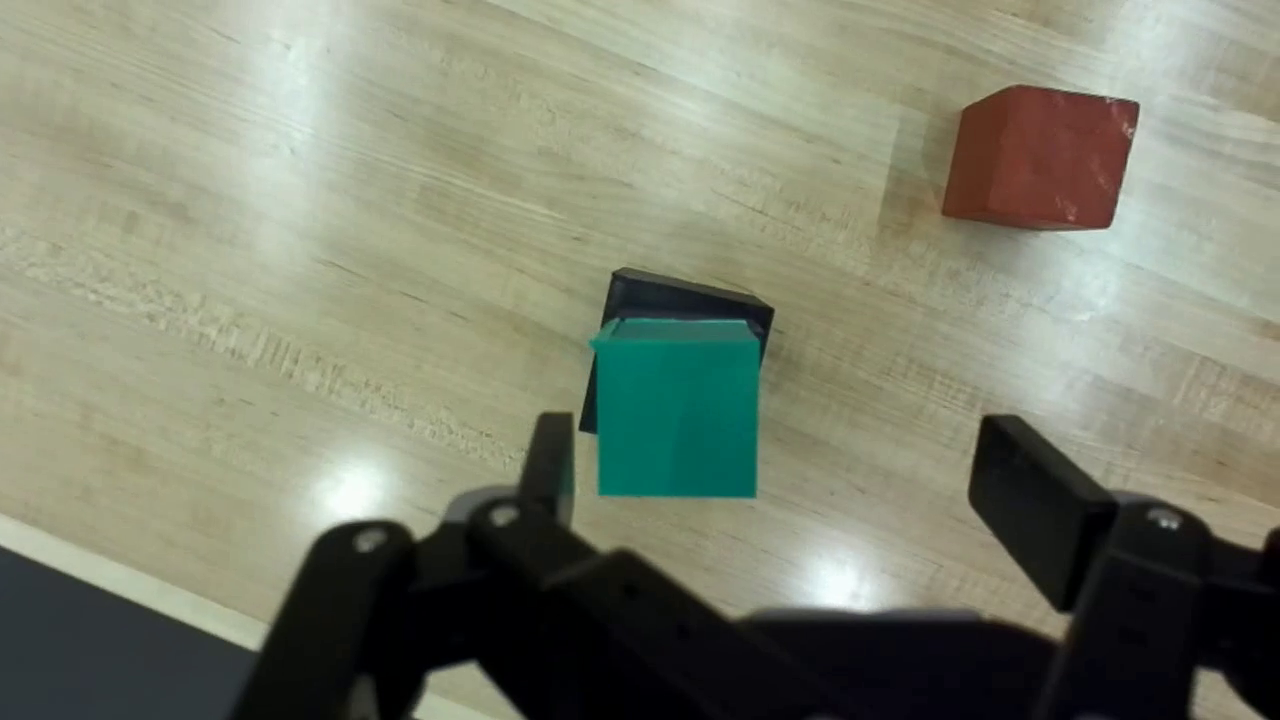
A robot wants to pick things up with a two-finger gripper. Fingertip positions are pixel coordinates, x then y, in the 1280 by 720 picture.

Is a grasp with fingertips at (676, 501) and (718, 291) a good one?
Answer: Yes

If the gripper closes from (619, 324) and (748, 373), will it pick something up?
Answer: No

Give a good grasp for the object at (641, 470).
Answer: [[574, 399], [786, 398]]

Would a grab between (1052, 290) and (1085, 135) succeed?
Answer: No

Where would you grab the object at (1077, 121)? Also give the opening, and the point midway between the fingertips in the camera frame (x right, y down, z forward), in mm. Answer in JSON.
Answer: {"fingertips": [[993, 63], [1096, 241]], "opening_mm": 90, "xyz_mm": [174, -90, 317]}

